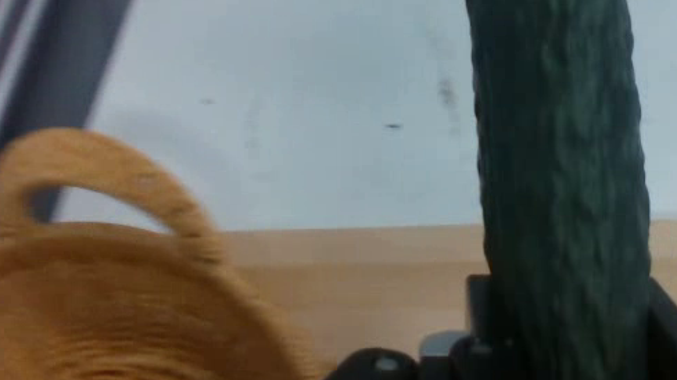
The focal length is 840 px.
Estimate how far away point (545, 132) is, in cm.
14.0
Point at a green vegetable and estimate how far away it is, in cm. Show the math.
Location: (556, 97)
Edges: (480, 149), (639, 136)
Span in pixels = sqrt((639 - 480)**2 + (149 - 136)**2) = 160 px
Real span ~ 2.8 cm
Depth = focal length * real span / span in pixels = 840 * 2.8 / 160 = 14.7 cm
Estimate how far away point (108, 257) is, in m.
0.359
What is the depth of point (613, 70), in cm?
14.3
